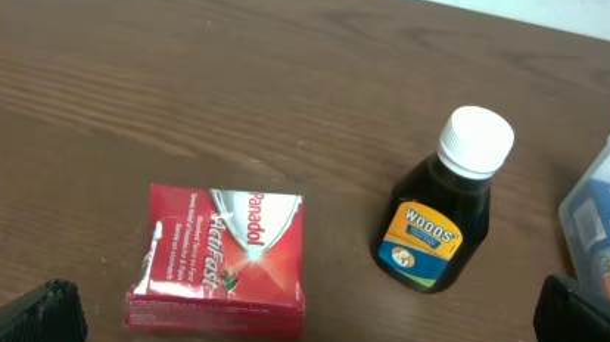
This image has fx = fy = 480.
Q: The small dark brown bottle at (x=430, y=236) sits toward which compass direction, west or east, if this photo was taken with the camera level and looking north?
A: East.
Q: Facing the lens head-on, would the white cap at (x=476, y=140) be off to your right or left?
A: Left.
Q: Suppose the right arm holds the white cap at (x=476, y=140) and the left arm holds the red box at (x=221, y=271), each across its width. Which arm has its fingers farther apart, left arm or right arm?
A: Left arm.
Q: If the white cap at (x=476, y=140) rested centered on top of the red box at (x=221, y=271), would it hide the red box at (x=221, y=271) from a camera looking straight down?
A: No.
